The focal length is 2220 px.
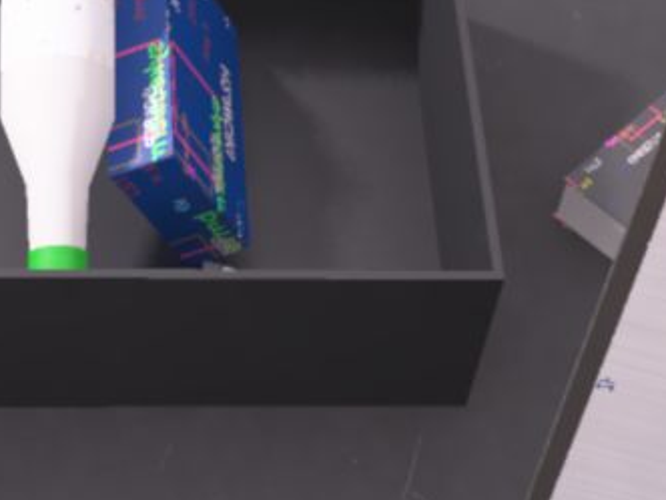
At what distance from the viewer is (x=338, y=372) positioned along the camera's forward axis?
3.849 ft

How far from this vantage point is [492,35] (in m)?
1.374

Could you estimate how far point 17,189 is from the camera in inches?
49.56

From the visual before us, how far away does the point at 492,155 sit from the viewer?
4.322 feet

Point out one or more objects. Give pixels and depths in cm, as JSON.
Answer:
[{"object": "box", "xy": [177, 103], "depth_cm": 118.6}, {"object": "bottle", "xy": [57, 43], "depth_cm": 115.4}]

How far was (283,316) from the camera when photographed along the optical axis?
1126 millimetres

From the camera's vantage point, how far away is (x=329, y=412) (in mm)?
1198
